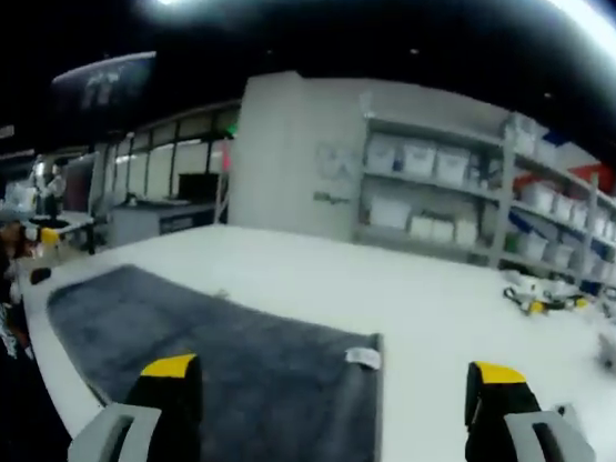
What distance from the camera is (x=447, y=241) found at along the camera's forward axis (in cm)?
206.3

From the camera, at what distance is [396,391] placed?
241mm

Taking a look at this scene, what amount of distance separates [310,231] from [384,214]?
1.007 meters

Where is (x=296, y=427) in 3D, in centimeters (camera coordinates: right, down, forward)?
(-1.7, 20.3, 18.2)

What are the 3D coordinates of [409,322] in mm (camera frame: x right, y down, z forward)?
(208, 188, 427)

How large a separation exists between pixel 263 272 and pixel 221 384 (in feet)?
1.383

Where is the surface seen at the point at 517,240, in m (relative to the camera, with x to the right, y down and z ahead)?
(2.479, 0.031, 1.965)

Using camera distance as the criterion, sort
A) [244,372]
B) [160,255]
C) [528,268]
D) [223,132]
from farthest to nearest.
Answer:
[223,132]
[528,268]
[160,255]
[244,372]

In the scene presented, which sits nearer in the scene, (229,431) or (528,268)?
(229,431)

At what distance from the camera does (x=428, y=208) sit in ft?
8.294

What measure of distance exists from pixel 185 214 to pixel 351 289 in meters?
2.477

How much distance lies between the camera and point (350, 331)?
39.0cm

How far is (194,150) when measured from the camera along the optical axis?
3.812 meters

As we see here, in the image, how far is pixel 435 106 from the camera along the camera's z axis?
2.326 metres

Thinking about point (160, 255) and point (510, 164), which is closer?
point (160, 255)

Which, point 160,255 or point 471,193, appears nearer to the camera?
point 160,255

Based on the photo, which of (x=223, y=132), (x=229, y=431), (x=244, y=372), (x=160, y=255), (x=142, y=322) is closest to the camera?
(x=229, y=431)

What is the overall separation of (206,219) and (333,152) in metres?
1.800

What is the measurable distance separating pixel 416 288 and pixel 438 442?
518mm

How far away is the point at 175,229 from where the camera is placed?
2.357 m

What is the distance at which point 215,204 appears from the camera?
9.649ft

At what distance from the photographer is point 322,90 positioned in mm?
2688

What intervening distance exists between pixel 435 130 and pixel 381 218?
3.596 feet
